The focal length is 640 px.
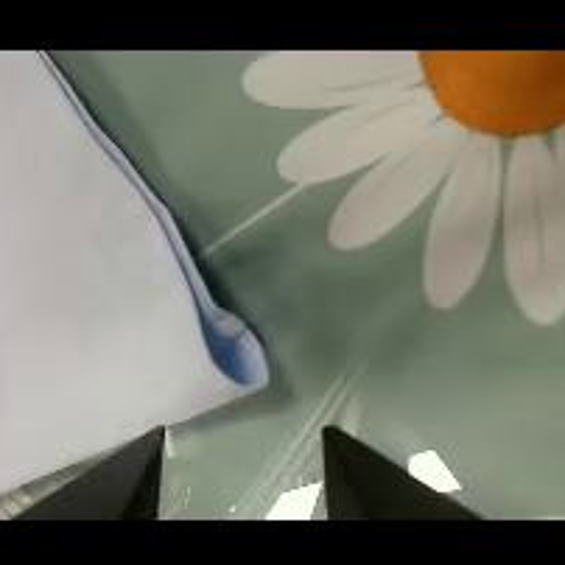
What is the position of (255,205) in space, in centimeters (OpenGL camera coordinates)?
(-0.8, 2.2, -18.6)

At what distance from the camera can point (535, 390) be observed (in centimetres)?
17.5

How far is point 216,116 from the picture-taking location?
17.9cm

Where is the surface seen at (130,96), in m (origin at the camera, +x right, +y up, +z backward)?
(-0.044, 0.054, -0.187)

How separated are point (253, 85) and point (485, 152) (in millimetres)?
61

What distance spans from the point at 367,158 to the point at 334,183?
0.46 inches

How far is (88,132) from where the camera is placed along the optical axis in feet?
0.64

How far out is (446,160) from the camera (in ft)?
0.52

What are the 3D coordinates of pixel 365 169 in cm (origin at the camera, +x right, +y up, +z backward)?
(2.1, 2.9, -16.7)

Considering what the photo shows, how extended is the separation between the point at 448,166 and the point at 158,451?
10.5 centimetres

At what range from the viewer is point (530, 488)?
191mm

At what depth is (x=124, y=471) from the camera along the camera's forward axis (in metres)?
0.15

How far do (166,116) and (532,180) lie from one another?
0.10 metres

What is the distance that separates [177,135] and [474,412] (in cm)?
11.7

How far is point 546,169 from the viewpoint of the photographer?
149 mm

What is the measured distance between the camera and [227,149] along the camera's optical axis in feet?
0.60

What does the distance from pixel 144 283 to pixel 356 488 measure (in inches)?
4.00

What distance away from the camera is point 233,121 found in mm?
177
